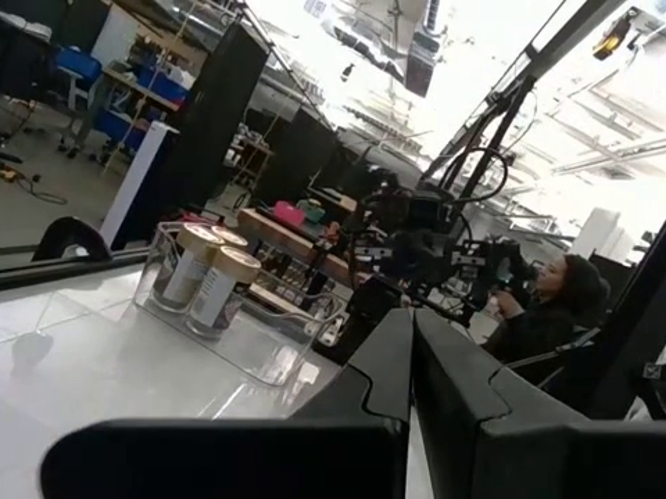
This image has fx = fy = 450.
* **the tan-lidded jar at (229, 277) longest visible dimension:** 122 mm
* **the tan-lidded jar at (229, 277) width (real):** 55 mm
